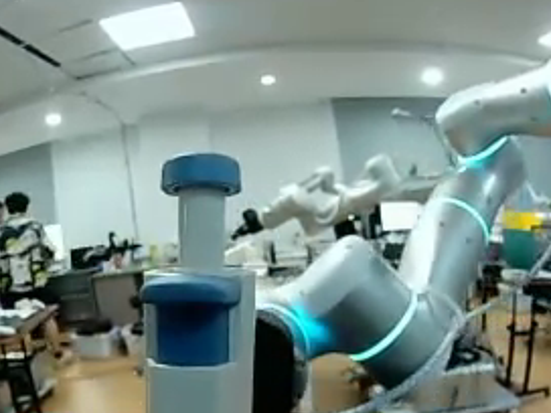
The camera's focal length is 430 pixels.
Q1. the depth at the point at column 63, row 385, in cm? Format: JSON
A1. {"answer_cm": 279.3}

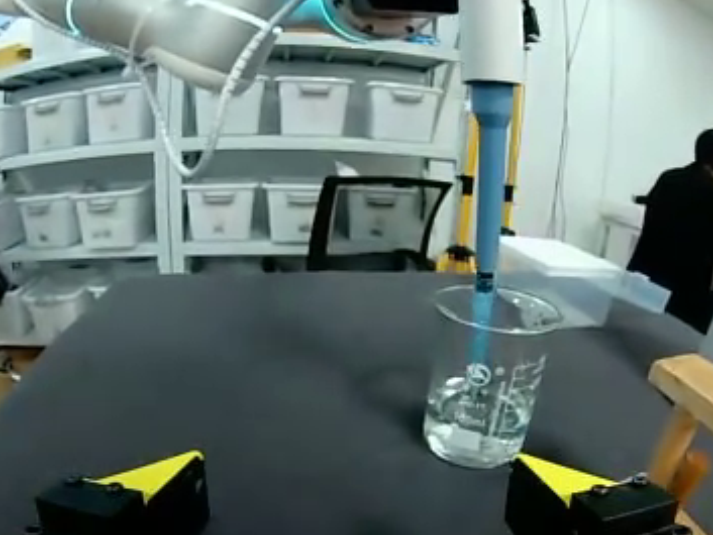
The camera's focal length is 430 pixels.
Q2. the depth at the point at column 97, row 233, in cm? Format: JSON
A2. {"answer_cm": 148.0}

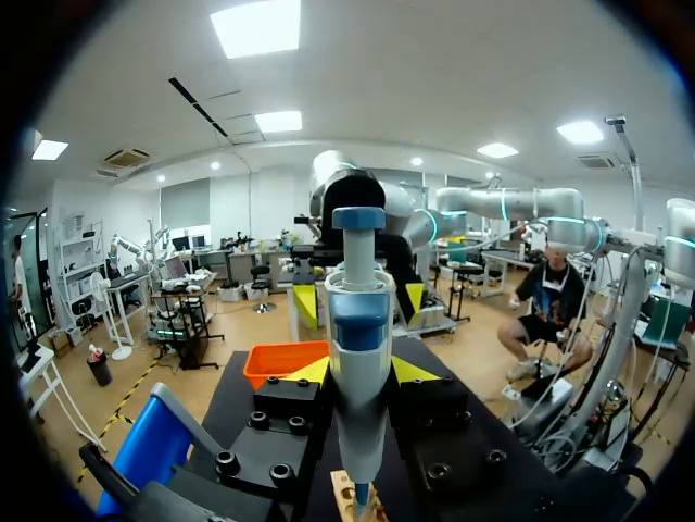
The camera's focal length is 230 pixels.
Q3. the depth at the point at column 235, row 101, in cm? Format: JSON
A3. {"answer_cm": 175.2}

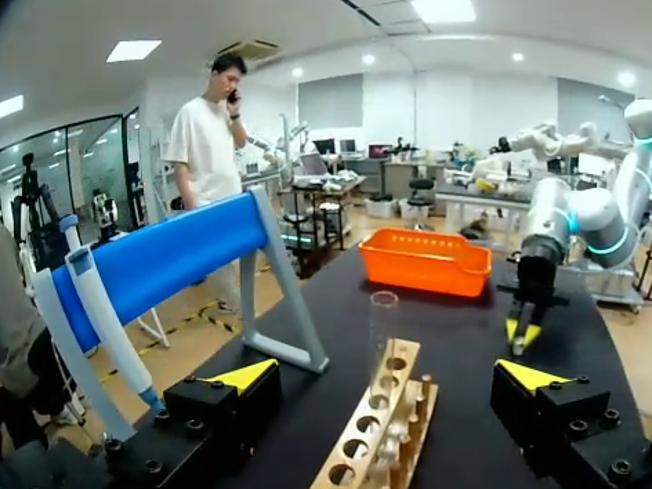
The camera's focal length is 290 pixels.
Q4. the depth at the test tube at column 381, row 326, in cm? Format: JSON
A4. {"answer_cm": 21.8}

